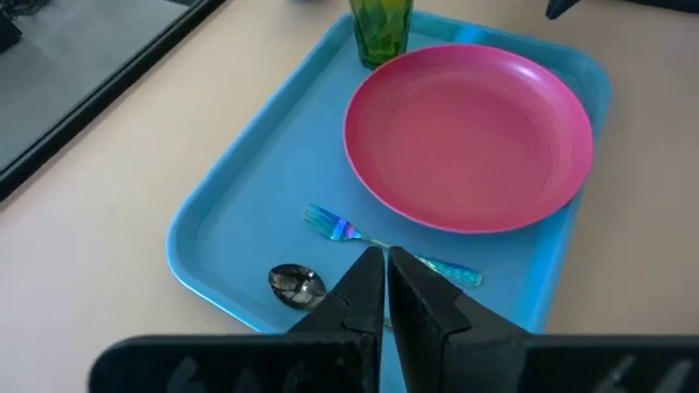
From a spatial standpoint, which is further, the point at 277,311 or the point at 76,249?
the point at 76,249

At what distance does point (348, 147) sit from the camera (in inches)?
14.57

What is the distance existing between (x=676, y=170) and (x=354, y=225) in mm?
337

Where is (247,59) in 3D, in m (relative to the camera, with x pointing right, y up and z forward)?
(-0.153, 0.204, 0.513)

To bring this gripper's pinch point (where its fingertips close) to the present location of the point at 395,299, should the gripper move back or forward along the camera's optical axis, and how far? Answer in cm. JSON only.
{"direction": "back", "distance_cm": 2.1}

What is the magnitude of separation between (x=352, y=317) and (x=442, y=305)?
0.02 m

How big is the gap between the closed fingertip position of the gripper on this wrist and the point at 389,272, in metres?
0.02

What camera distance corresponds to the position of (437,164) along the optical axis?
378 millimetres

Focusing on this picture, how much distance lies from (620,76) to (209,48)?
1.844 feet

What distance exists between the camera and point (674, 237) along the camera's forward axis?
32.8cm

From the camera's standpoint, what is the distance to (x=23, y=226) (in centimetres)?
40.8

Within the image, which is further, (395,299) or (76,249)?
(76,249)

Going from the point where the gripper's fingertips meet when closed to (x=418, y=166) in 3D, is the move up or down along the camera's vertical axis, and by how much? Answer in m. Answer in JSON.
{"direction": "up", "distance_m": 0.055}

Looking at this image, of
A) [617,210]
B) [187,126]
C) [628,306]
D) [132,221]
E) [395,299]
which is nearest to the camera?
[395,299]

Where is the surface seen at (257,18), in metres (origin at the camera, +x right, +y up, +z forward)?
(-0.152, 0.289, 0.559)

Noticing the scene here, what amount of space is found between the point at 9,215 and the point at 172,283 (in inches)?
9.63

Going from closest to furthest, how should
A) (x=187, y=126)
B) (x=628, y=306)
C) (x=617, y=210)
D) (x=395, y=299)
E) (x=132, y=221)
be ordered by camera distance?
(x=395, y=299), (x=628, y=306), (x=617, y=210), (x=132, y=221), (x=187, y=126)

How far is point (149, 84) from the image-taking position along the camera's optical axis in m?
0.51

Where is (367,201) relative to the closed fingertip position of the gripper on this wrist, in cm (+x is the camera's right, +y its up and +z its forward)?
(0.5, 1.7, 26.3)

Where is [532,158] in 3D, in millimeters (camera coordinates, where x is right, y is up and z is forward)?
(190, 43, 373)

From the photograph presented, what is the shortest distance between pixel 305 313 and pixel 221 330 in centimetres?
8.1

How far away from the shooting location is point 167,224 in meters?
0.39

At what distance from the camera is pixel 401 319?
0.277 feet

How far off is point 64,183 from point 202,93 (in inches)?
8.00

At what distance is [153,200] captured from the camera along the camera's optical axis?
1.335 ft

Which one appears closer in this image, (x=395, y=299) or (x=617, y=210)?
(x=395, y=299)

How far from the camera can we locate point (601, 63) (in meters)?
0.44
